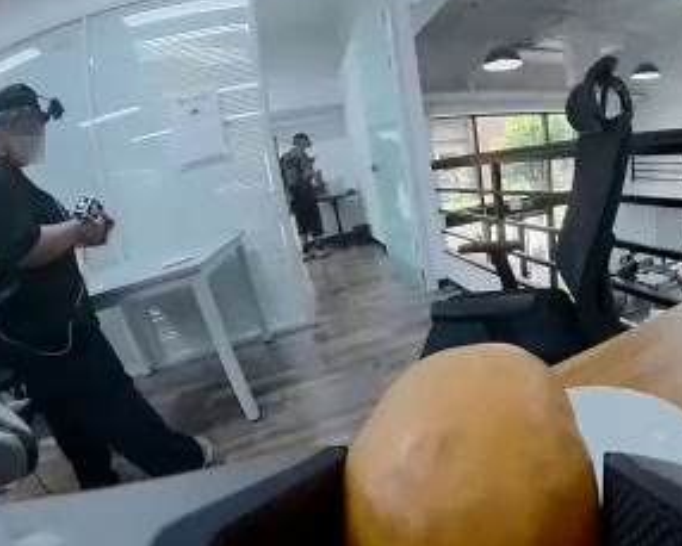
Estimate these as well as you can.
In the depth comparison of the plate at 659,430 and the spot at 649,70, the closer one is the plate at 659,430.
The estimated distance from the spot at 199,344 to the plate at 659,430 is 2.7m.
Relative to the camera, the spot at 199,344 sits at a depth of 2.6m.
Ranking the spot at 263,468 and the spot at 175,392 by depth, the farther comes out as the spot at 175,392.
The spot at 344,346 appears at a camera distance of 2.2m.
